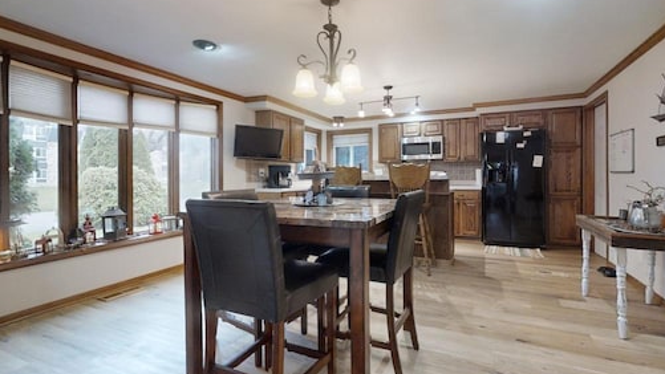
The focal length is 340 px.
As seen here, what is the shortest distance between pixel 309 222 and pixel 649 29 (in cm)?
316

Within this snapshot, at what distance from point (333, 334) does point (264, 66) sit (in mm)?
2784

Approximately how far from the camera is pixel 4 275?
8.72 feet

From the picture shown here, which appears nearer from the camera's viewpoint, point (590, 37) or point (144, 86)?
point (590, 37)

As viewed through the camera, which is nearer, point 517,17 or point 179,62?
point 517,17

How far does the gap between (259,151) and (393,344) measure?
3473 millimetres

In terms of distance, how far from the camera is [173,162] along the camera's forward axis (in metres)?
4.08

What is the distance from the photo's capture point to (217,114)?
448 cm

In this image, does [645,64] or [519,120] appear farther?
[519,120]

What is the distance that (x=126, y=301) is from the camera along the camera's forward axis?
9.94 feet

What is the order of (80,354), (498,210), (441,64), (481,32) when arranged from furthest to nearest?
1. (498,210)
2. (441,64)
3. (481,32)
4. (80,354)

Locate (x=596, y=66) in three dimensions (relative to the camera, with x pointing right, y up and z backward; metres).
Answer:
(2.86, 1.30, -3.43)

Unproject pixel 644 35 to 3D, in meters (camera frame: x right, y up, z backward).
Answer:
(2.59, 1.26, -2.60)

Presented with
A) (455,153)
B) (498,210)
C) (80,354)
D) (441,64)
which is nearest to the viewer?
(80,354)

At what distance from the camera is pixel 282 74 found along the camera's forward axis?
3793mm

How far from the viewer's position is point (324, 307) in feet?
6.43

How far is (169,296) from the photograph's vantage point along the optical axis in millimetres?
3143

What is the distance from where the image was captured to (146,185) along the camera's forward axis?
12.5ft

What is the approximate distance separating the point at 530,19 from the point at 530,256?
3.11m

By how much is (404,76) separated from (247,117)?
2343 millimetres

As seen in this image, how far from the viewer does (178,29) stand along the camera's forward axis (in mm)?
2668

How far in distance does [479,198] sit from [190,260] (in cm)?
468

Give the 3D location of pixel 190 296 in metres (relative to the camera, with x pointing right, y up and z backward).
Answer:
(-0.76, -0.59, -1.88)
